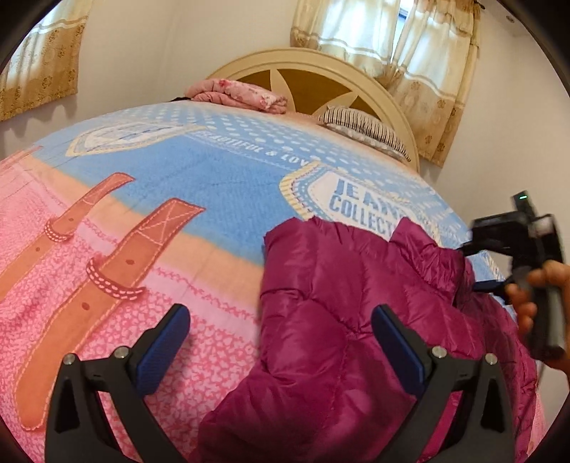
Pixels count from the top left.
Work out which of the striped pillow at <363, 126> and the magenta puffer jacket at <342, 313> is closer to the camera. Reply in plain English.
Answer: The magenta puffer jacket is the nearer one.
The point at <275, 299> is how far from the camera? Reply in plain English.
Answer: It's 0.132 meters away.
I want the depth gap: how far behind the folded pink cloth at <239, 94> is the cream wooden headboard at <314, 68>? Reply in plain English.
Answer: It's 0.214 meters farther away.
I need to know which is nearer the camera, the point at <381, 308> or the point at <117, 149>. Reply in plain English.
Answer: The point at <381, 308> is closer.
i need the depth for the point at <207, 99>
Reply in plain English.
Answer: Depth: 0.956 meters.
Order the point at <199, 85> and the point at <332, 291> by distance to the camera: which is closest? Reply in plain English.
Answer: That would be the point at <332, 291>.
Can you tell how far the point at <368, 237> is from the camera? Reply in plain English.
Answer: The camera is 0.224 meters from the point at <368, 237>.
